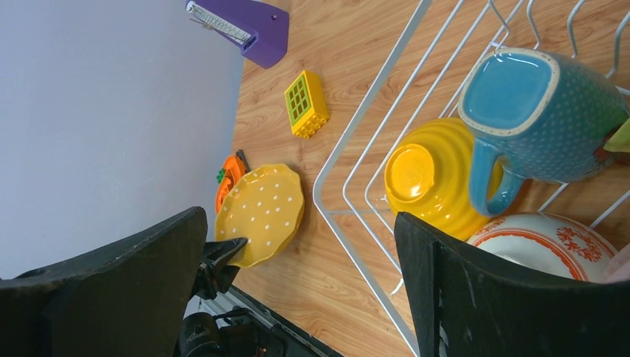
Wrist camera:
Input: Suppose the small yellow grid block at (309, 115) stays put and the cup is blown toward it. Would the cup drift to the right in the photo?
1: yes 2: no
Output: 2
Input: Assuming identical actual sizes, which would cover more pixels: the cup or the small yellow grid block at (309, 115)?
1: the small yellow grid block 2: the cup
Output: 2
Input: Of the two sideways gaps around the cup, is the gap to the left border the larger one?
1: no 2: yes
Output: 2
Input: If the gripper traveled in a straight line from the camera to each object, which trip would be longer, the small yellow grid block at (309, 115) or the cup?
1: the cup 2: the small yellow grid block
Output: 2
